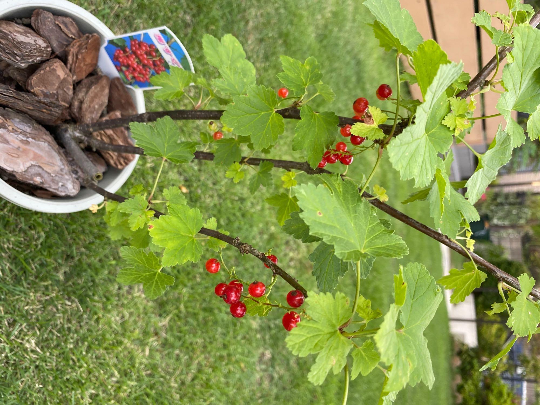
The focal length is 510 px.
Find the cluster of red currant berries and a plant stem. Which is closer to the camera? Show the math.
Cluster of red currant berries: at (255, 292), depth: about 31.3 cm
Plant stem: at (156, 179), depth: about 34.5 cm
Compare the depths: 31.3 < 34.5
Closer to the camera: cluster of red currant berries
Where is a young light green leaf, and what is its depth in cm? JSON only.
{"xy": [411, 331], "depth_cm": 27.6}
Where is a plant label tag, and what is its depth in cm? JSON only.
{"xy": [143, 56], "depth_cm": 40.1}
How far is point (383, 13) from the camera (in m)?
0.312
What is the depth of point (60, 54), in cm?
40.6
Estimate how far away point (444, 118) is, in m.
0.283
